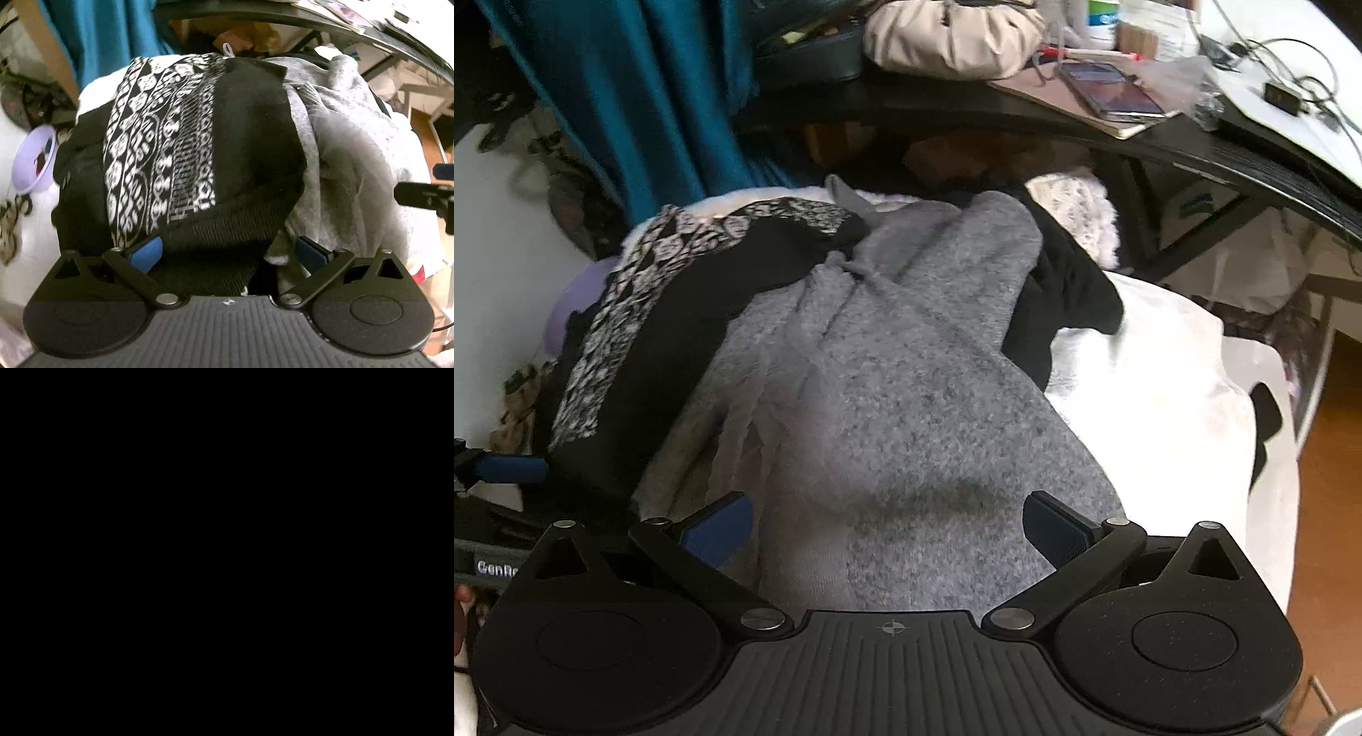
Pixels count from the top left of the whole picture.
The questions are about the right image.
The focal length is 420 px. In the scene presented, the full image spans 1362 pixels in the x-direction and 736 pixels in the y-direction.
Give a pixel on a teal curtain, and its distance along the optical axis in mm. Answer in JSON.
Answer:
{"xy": [641, 96], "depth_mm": 358}

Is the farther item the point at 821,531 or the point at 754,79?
the point at 754,79

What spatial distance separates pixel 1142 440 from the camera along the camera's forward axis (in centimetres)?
26.2

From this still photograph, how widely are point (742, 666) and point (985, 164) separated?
970 mm

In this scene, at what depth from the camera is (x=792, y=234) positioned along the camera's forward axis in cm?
31.7

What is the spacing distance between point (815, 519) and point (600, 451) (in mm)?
155

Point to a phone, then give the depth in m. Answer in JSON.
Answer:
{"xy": [1113, 91], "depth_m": 0.336}

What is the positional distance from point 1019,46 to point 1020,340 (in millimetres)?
392

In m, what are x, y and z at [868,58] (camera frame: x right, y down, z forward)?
(-0.025, -0.448, 0.435)

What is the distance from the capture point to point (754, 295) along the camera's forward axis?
0.887ft

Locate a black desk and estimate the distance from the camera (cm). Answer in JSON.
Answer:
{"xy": [1105, 141], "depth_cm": 33.4}

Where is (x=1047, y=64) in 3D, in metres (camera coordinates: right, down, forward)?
(0.209, -0.437, 0.405)

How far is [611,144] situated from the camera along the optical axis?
40.3 cm

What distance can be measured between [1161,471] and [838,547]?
22.8 cm

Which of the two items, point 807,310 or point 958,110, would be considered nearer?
point 807,310

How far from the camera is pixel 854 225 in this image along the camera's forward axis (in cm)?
36.6

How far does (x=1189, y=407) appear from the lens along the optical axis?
0.29 meters

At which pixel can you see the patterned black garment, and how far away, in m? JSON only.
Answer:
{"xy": [641, 340], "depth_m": 0.255}

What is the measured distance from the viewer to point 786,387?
208 mm

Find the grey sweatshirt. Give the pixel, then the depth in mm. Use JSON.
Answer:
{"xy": [903, 396], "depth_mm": 208}

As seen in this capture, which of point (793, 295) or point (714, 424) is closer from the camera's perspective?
point (714, 424)

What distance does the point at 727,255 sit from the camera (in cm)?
29.2
